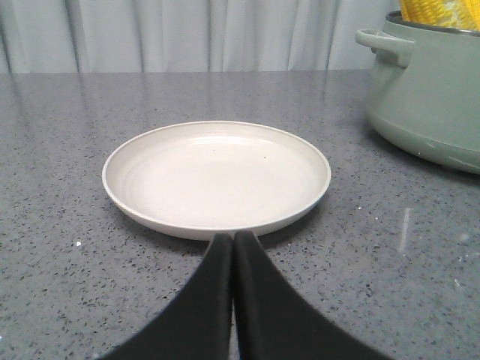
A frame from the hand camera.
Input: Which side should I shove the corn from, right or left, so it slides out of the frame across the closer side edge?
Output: Left
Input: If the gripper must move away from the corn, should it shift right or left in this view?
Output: Left
